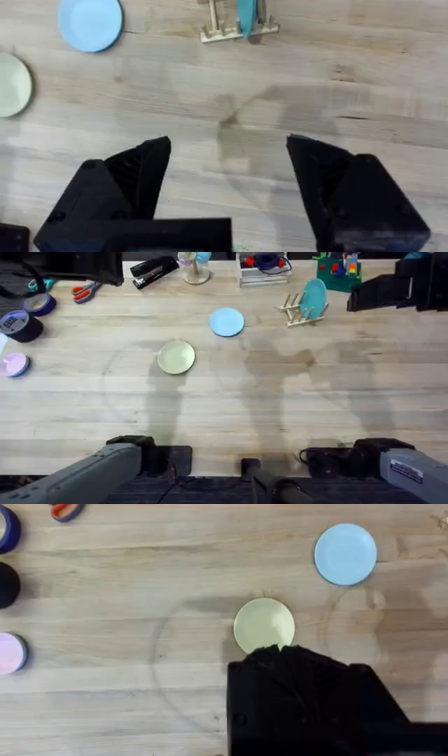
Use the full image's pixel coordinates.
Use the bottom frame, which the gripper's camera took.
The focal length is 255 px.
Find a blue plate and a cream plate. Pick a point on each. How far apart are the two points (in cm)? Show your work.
Blue plate: at (345, 553), depth ≈ 47.9 cm
Cream plate: at (264, 624), depth ≈ 49.0 cm
Offset across the image ≈ 20.1 cm
Depth offset = 49.0 - 47.9 = 1.1 cm
Straight-line distance = √(offset across the image² + depth offset²) = √(20.1² + 1.1²) = 20.1 cm
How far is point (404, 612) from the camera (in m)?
0.486
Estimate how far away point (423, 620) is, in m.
0.486
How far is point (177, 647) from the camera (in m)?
0.495
